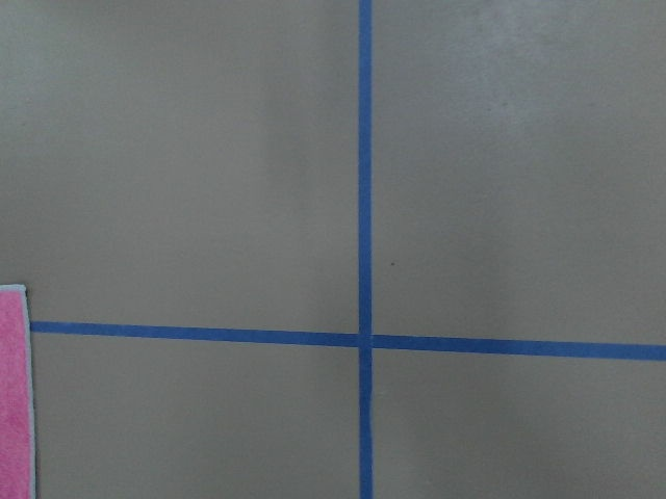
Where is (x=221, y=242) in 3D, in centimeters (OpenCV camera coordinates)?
(-9.2, -0.4, 39.3)

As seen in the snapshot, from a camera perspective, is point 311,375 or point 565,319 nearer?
point 565,319

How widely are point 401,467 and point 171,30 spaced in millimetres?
401

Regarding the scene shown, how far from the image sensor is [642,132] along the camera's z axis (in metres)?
0.32

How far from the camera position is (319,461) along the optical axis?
36.5 centimetres

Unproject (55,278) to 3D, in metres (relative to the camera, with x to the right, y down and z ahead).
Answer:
(-0.251, 0.027, 0.433)

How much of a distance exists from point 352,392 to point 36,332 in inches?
11.65

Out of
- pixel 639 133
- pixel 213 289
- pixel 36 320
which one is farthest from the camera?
pixel 36 320

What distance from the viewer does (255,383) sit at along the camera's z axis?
1.249 ft

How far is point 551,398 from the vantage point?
327 millimetres

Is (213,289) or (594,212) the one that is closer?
(594,212)

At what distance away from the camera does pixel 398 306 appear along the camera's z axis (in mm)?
355

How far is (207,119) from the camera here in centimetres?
40.1

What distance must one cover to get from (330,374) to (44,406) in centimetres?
27.0

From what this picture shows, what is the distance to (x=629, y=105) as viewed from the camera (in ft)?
1.05

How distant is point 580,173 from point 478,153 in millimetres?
69

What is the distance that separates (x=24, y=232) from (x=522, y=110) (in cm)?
44.1

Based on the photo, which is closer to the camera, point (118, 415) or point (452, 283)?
point (452, 283)

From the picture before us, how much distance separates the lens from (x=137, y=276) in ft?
1.35

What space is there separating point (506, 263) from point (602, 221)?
68mm

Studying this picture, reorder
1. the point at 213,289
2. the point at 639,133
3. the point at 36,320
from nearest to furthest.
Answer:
the point at 639,133, the point at 213,289, the point at 36,320

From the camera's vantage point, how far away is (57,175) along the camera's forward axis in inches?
17.22

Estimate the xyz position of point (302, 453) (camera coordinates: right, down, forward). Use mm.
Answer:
(-24, 158, 369)
